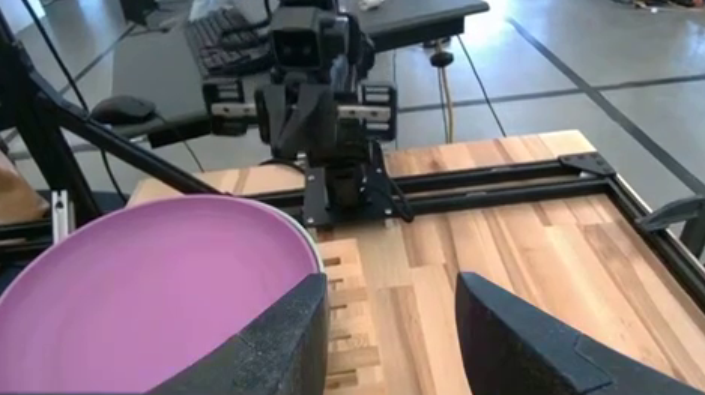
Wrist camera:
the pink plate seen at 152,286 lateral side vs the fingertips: Left
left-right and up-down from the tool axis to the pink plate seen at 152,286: 15 cm to the left, 11 cm down
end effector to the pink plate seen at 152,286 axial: 19 cm
